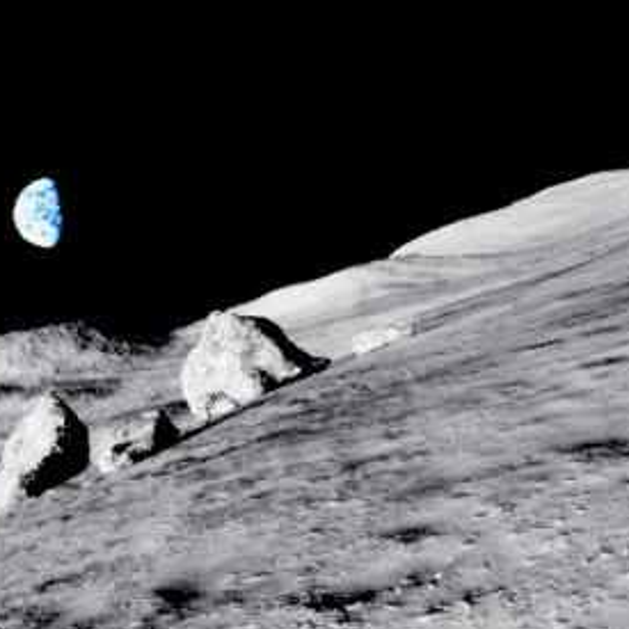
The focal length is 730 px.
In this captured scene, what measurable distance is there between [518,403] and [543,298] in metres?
14.6

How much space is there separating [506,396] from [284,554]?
4362 mm

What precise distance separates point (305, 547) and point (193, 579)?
1.21 m

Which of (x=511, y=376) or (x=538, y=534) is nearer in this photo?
(x=538, y=534)

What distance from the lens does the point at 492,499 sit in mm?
6217

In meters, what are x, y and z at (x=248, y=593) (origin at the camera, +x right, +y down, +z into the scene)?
(-0.52, 2.36, 6.26)

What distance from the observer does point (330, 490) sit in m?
8.64

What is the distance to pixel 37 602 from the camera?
899 cm

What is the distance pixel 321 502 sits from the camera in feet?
27.2

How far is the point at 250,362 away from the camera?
137ft

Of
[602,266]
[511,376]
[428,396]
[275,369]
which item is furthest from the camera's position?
[275,369]

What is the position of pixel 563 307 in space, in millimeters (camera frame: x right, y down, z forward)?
(6395, -134, 17976)

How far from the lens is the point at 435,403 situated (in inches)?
448

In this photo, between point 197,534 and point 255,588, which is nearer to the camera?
point 255,588

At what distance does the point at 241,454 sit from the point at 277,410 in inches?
273

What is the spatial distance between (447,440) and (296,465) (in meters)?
2.77

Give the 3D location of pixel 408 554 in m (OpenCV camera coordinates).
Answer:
(0.76, 1.91, 5.73)

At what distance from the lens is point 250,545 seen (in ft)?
25.1

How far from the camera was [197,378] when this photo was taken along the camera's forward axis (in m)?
42.1

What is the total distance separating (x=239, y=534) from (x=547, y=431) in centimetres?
358

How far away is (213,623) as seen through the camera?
19.3 feet

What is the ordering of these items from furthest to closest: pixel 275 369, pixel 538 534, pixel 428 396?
1. pixel 275 369
2. pixel 428 396
3. pixel 538 534
